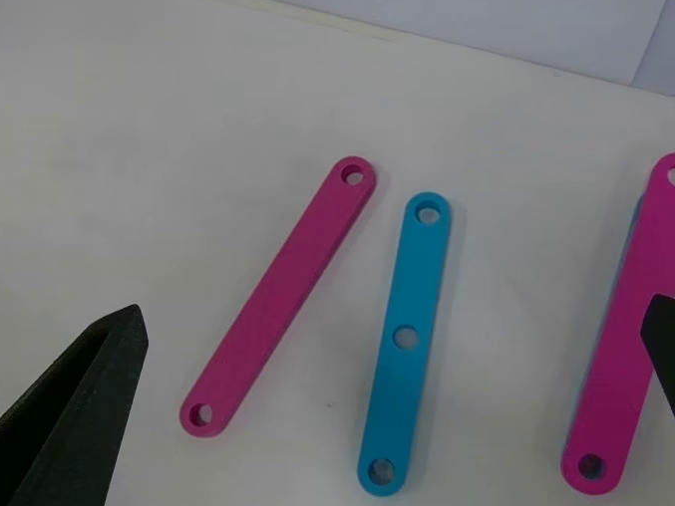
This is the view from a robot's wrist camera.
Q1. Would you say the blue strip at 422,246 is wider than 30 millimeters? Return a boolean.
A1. False

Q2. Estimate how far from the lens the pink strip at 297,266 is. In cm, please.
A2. 25.5 centimeters

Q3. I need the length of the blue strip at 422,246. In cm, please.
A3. 11.7 centimeters

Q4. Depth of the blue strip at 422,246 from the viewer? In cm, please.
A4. 25.0 centimeters

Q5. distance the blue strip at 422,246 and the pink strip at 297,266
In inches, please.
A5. 1.9 inches

